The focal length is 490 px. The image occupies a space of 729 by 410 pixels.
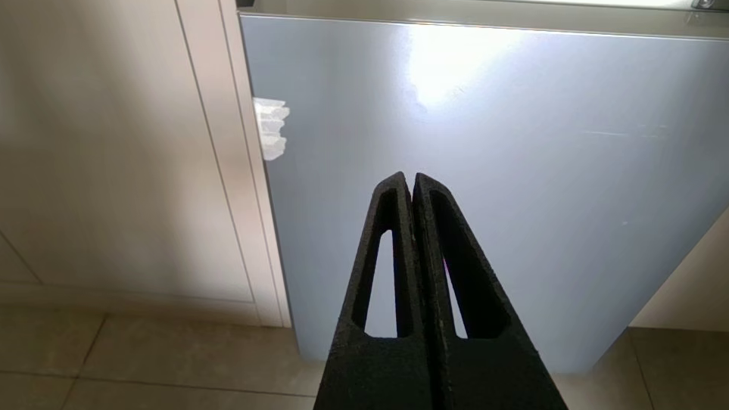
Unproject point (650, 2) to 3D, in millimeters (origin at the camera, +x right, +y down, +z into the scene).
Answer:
(309, -219, 532)

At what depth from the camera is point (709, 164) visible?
61.6 centimetres

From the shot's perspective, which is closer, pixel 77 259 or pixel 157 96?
pixel 157 96

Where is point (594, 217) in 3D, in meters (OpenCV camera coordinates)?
(0.323, 0.016, 0.697)

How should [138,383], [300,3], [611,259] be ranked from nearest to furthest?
[300,3]
[611,259]
[138,383]

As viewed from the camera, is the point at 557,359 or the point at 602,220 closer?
the point at 602,220

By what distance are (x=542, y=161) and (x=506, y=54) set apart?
0.540 ft

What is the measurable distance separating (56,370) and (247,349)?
40.2cm

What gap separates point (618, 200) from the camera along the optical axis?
669 mm

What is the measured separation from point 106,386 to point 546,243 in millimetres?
932

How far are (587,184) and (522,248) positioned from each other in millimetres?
148

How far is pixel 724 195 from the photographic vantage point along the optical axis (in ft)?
2.158

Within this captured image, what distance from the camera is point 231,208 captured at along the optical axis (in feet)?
2.774

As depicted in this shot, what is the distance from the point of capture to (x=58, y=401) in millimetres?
1026

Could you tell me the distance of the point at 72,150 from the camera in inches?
30.10

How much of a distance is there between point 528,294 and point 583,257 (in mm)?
123

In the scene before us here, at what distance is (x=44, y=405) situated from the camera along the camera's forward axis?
3.349 ft

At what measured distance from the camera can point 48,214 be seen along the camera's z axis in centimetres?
88.4

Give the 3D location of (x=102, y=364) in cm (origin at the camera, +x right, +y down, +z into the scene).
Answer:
(-56.9, 34.6, 108.1)

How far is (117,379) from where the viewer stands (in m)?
1.062

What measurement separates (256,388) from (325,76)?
75.3 centimetres

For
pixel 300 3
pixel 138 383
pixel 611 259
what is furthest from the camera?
pixel 138 383

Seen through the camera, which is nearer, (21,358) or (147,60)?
(147,60)
